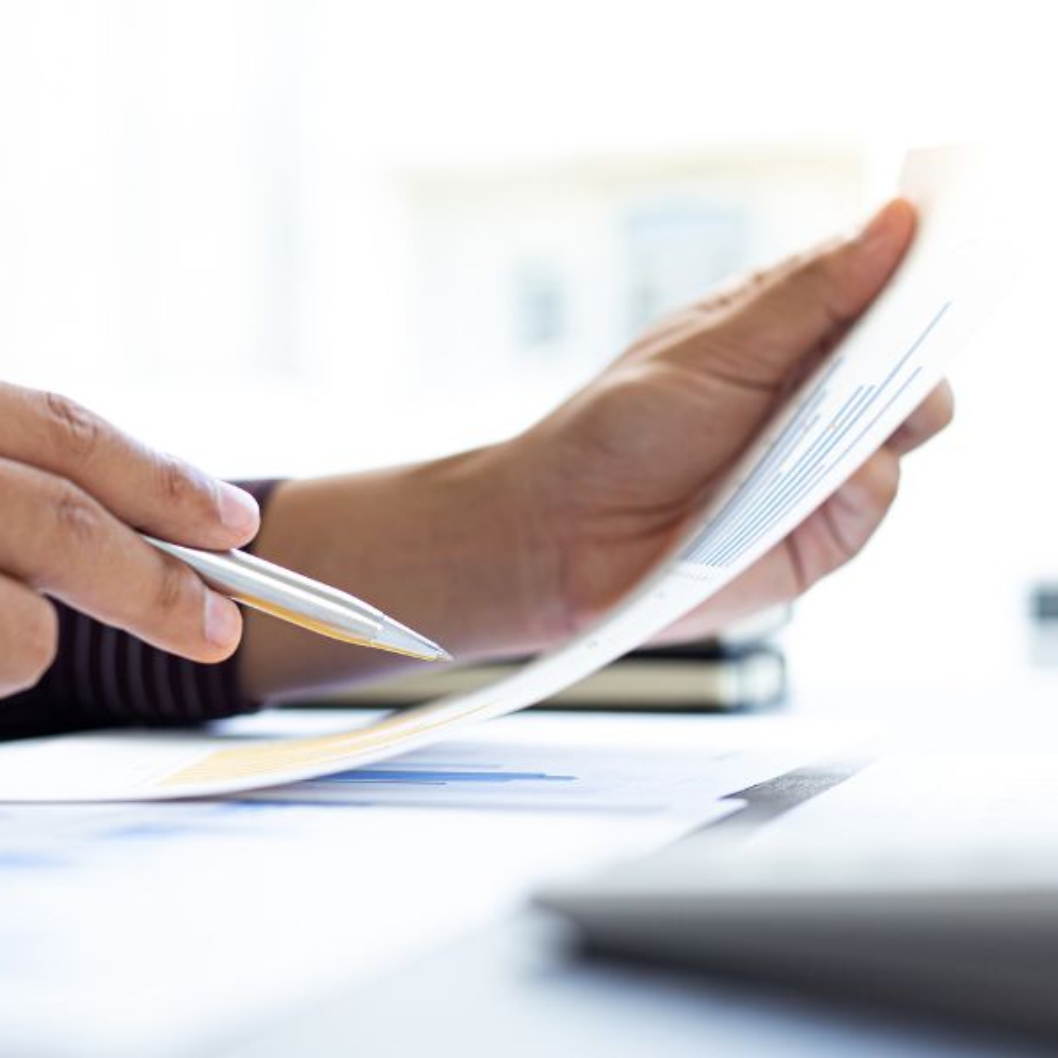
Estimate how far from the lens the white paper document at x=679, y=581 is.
Its depth is about 56.7 centimeters.
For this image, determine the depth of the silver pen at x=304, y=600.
It's roughly 51.0 centimeters from the lens.
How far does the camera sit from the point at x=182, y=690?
The point at x=182, y=690 sits about 66.6 centimeters away.
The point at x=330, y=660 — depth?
Somewhere near 68.4 centimeters.
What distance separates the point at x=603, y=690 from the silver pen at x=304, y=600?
Looks like 23.0 centimeters.
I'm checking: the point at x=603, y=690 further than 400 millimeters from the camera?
Yes
